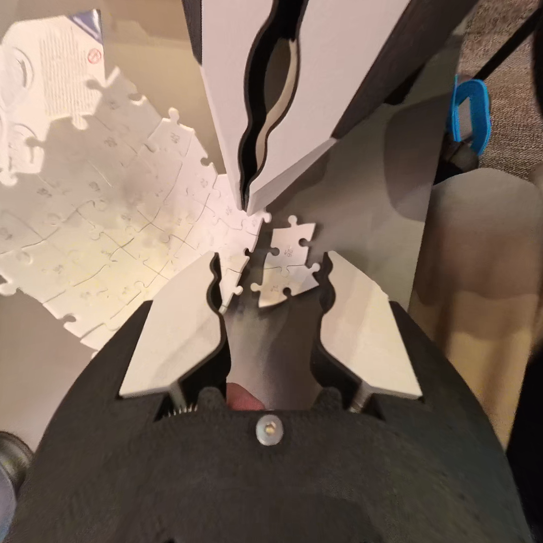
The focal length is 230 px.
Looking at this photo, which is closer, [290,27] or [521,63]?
[290,27]

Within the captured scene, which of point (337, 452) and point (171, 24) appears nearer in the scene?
point (337, 452)

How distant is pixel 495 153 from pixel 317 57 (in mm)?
1038

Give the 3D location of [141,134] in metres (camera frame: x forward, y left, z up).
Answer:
(0.117, 0.067, 0.070)

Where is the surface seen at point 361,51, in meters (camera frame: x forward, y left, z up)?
(0.066, -0.026, 0.064)

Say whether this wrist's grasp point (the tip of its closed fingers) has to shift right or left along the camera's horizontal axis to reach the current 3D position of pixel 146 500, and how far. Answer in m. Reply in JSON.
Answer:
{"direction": "left", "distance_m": 0.022}

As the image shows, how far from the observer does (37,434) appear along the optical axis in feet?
0.606

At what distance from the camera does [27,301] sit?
190mm

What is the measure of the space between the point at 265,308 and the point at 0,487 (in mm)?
247

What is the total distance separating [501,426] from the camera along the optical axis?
0.121m

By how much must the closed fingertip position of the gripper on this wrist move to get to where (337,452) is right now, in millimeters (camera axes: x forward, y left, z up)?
(-97, -13, -46)

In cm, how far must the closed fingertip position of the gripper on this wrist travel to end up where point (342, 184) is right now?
6.4

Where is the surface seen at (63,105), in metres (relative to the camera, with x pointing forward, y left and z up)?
(0.186, 0.169, 0.135)

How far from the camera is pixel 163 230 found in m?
0.144

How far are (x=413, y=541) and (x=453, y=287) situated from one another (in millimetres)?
138

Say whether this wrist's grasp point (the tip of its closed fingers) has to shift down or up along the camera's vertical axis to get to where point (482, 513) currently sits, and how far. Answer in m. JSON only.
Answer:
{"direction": "down", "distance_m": 0.054}

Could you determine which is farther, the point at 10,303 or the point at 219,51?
the point at 10,303

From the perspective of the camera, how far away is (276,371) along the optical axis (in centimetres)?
15.1

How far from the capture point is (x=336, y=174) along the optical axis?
147mm

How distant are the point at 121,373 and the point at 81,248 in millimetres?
85

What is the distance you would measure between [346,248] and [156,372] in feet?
0.400

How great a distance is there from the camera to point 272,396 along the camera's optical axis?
15.1 centimetres

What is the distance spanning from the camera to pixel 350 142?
14.6cm

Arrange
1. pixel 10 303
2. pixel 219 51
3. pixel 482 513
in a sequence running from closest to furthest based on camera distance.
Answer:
pixel 482 513, pixel 219 51, pixel 10 303

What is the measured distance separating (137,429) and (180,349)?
22 mm

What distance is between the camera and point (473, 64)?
0.756 metres

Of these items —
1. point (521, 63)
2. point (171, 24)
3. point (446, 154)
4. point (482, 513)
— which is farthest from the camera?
point (521, 63)
